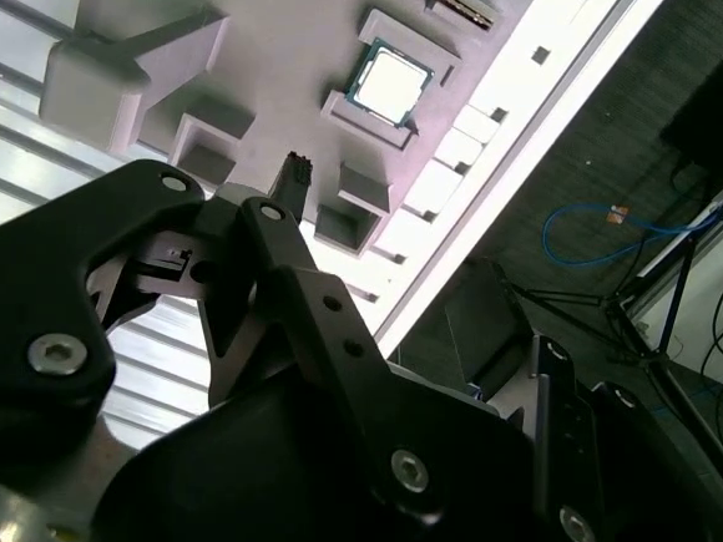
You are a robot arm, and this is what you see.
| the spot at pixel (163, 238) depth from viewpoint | 99 millimeters |
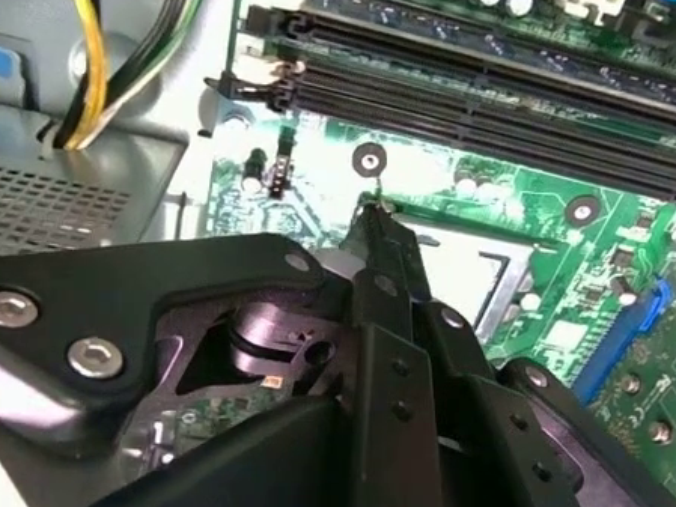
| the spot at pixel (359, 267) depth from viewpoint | 138 millimeters |
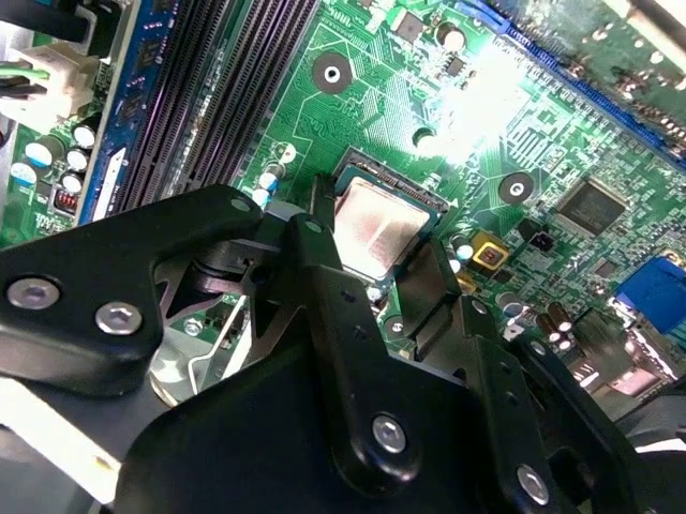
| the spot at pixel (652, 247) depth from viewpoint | 163 millimeters |
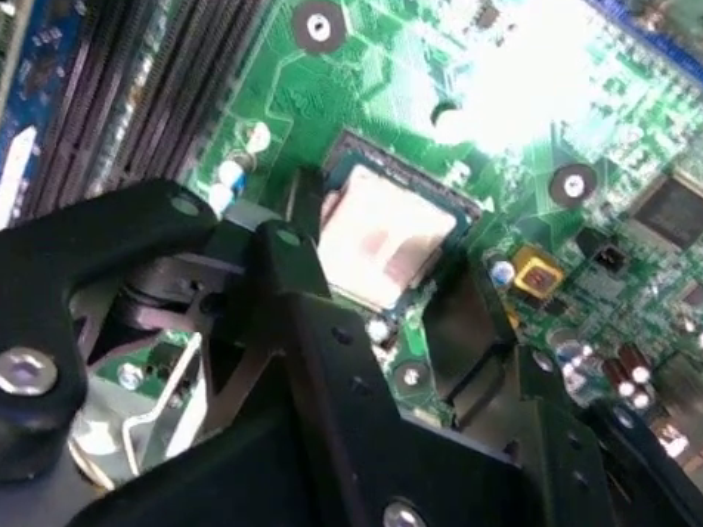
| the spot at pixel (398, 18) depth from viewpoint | 130 millimeters |
